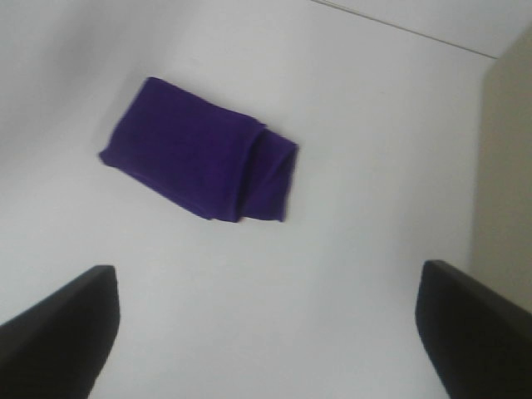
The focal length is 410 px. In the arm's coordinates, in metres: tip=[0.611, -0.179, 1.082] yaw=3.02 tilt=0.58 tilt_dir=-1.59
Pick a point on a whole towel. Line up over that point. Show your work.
Whole towel: at (199, 151)
Spot straight below the gripper: (278, 278)
Offset right in the picture: about -0.085 m
Offset up in the picture: about 0.136 m
Picture right, in the arm's axes = (cos(yaw), sin(yaw)) = (cos(3.02), sin(3.02)) = (-0.993, 0.121)
Picture up, in the arm's axes = (-sin(yaw), cos(yaw)) = (-0.121, -0.993)
Move = offset right * picture right + offset up * picture up = -0.085 * (-0.993, 0.121) + 0.136 * (-0.121, -0.993) = (0.068, -0.145) m
Target = tip + move = (0.611, -0.179) + (0.068, -0.145) = (0.679, -0.324) m
Length of the move = sqrt(0.068^2 + (-0.145)^2) = 0.160 m
Already lined up (within 0.02 m)? 0.160 >= 0.02, so no
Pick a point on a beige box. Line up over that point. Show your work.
Beige box: at (504, 150)
Spot straight below the gripper: (278, 278)
Offset right in the picture: about 0.220 m
Offset up in the picture: about 0.125 m
Picture right, in the arm's axes = (cos(yaw), sin(yaw)) = (cos(3.02), sin(3.02)) = (-0.993, 0.121)
Picture up, in the arm's axes = (-sin(yaw), cos(yaw)) = (-0.121, -0.993)
Move = offset right * picture right + offset up * picture up = 0.220 * (-0.993, 0.121) + 0.125 * (-0.121, -0.993) = (-0.234, -0.098) m
Target = tip + move = (0.611, -0.179) + (-0.234, -0.098) = (0.377, -0.277) m
Length of the move = sqrt((-0.234)^2 + (-0.098)^2) = 0.254 m
Already lined up (within 0.02 m)? 0.254 >= 0.02, so no
